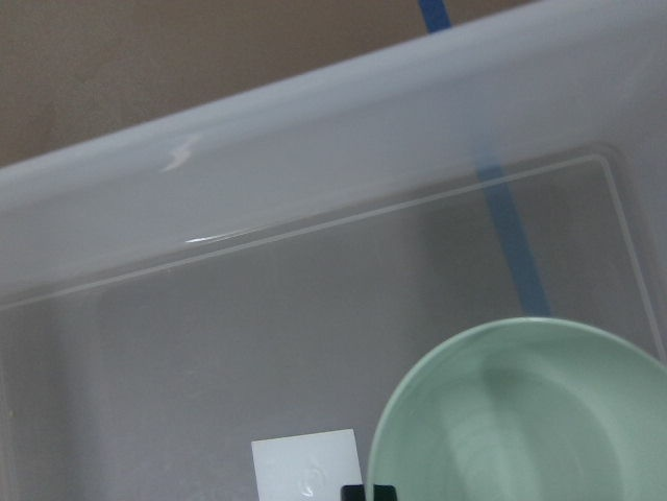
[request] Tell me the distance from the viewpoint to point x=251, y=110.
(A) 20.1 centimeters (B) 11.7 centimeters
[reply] (B) 11.7 centimeters
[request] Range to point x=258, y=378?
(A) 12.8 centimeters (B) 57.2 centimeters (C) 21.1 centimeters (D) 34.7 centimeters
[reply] (C) 21.1 centimeters
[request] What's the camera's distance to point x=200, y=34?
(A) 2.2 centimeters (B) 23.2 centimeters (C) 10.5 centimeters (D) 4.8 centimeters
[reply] (B) 23.2 centimeters
